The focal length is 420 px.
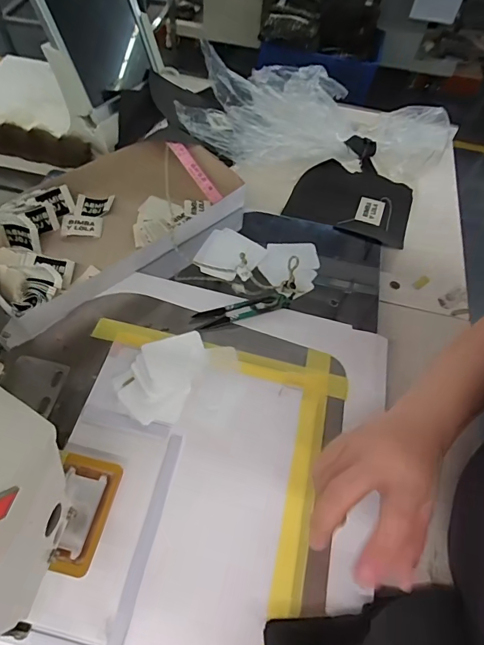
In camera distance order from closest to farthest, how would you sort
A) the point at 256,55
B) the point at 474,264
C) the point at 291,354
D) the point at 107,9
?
the point at 291,354 → the point at 107,9 → the point at 474,264 → the point at 256,55

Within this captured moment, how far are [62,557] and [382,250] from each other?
474 mm

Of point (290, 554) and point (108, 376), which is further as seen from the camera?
point (108, 376)

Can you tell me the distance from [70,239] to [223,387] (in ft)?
0.852

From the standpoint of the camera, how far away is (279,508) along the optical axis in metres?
0.367

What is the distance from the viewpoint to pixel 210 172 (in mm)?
552

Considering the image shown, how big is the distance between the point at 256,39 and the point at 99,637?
2503mm

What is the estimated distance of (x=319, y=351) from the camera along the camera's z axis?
1.459ft

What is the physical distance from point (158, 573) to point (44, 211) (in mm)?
395

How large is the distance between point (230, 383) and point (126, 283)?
0.166 metres

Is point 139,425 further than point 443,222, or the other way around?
point 443,222

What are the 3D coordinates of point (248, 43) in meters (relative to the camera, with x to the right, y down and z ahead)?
(0.035, -1.507, 2.219)

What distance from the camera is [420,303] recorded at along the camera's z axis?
1.695 feet

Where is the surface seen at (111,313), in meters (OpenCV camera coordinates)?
(-0.139, -0.010, 0.446)

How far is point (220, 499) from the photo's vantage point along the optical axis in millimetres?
368

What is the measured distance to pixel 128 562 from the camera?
1.091 ft

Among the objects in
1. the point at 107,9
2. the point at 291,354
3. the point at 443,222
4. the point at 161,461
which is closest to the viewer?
the point at 161,461

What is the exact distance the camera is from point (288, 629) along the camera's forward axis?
0.314 metres

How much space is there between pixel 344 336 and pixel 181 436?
20.2 cm

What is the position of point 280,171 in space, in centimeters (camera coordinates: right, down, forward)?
(5.3, -21.2, 58.1)

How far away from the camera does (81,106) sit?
559 mm

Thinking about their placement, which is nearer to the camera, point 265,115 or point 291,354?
point 291,354

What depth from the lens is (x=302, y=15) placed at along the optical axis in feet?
7.458
